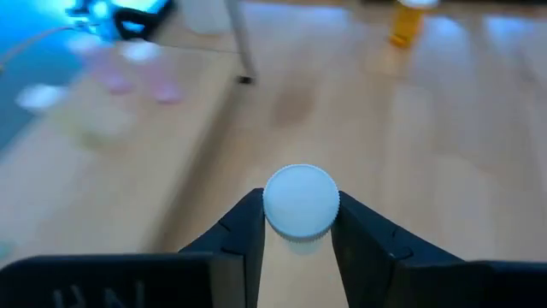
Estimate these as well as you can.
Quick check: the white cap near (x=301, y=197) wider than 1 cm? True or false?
True

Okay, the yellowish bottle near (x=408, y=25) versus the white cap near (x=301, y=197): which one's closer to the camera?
The white cap

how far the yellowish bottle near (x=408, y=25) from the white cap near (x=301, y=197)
37.2 cm

